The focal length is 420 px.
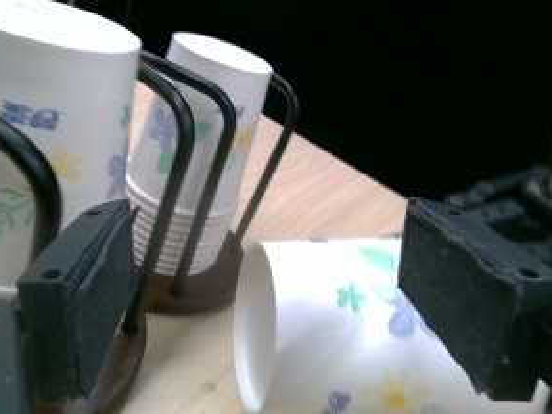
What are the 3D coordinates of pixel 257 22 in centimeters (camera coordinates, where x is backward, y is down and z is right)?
(-117.8, -52.8, -5.4)

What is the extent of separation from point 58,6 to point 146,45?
4.631 ft

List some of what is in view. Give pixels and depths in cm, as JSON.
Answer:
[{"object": "round brown holder bases", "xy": [108, 391], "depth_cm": 17.0}]

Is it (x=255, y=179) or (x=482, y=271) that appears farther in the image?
(x=255, y=179)

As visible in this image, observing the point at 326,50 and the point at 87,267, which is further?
the point at 326,50

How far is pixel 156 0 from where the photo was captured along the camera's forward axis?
1.330 metres

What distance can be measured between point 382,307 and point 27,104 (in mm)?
127

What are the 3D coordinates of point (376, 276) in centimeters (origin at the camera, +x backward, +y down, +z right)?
(-15.4, 2.5, 3.5)

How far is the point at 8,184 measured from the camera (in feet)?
0.363

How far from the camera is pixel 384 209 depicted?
484 millimetres

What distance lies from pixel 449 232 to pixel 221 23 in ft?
4.243

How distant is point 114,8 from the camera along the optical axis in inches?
52.96

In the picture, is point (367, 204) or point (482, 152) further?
point (482, 152)

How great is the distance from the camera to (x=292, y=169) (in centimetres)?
47.9

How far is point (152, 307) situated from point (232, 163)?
9.1cm

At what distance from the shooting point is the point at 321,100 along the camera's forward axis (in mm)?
1144

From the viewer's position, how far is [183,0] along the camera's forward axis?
128.1 cm

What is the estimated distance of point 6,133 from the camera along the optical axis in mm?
87
